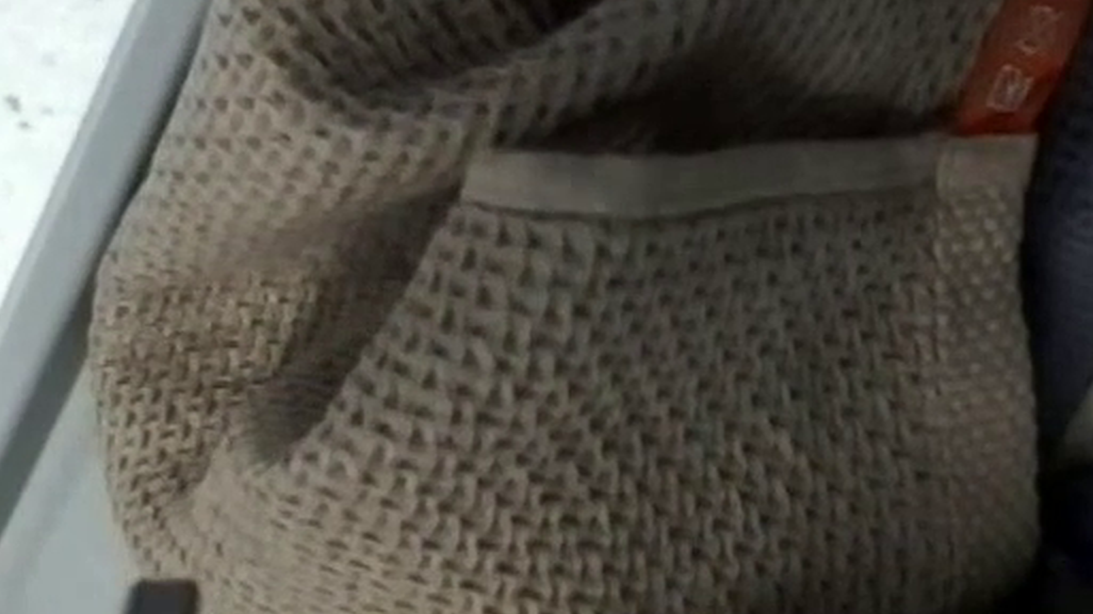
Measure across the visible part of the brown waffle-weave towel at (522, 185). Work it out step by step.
Real span: about 13.6 cm
Endpoints: (164, 135), (1015, 255)
Span in pixels = sqrt((1015 - 164)^2 + (255 - 135)^2) = 859 px
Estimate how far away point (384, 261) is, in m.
0.241
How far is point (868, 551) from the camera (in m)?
0.242
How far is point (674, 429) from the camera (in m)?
0.226
